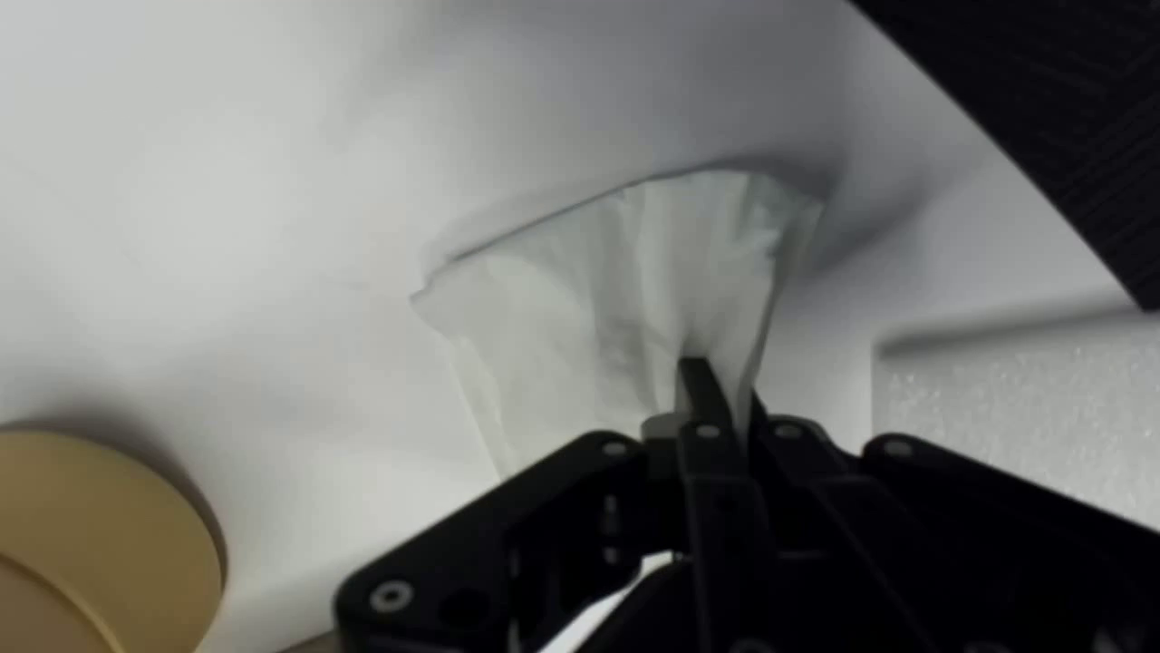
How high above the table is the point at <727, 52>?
Its height is 0.0 centimetres.
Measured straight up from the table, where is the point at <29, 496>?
It's 3.4 centimetres up.
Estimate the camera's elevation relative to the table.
It's 17.8 centimetres up.
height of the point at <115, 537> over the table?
It's 3.1 centimetres up.
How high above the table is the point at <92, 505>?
It's 2.7 centimetres up.
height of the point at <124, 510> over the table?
It's 2.2 centimetres up.
